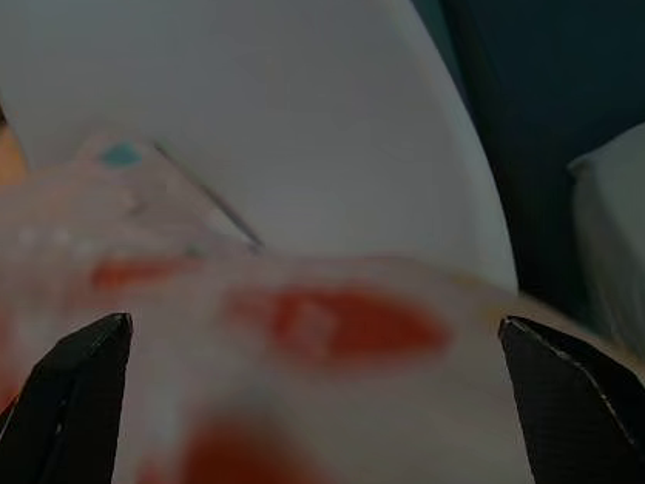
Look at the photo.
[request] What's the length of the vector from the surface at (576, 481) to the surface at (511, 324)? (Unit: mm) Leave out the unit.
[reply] 29
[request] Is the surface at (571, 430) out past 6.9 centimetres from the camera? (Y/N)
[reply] Y
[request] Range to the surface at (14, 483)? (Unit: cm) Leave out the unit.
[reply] 6.8
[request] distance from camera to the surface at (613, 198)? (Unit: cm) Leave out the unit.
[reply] 53.8
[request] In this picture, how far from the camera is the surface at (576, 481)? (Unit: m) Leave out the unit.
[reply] 0.091
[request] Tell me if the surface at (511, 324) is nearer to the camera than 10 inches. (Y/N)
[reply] Y
